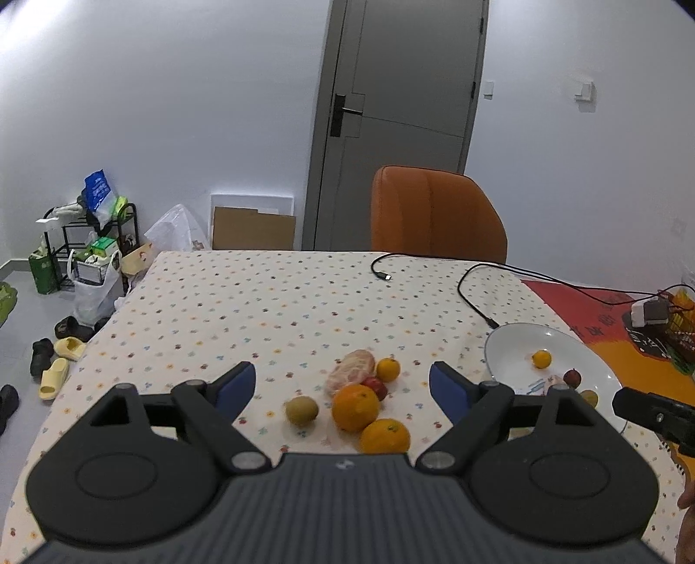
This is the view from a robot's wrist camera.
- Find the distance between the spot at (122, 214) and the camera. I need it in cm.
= 139.8
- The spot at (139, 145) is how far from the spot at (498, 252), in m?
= 1.759
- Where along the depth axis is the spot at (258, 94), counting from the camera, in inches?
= 54.2
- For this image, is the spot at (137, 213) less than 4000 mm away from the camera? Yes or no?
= yes
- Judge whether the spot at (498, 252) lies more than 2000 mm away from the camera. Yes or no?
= no
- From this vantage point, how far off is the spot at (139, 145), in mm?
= 1361
